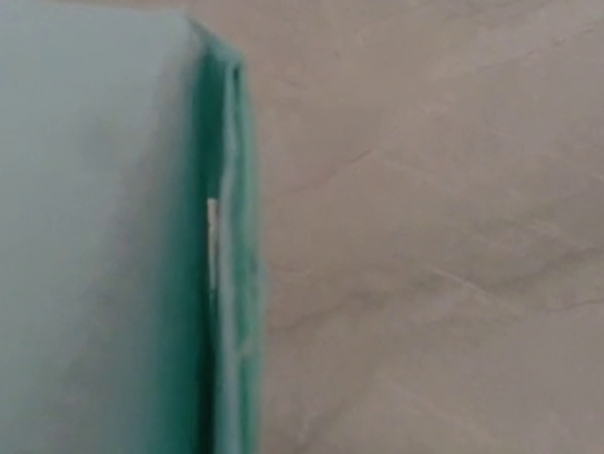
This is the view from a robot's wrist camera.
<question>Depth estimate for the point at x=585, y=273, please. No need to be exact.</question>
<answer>21 centimetres.</answer>
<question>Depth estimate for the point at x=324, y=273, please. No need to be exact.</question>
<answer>22 centimetres.</answer>
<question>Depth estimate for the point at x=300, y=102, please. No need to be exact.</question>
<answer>24 centimetres.</answer>
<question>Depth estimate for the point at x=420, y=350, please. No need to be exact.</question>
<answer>21 centimetres.</answer>
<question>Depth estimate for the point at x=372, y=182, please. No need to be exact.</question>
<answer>23 centimetres.</answer>
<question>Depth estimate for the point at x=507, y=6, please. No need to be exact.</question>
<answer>24 centimetres.</answer>
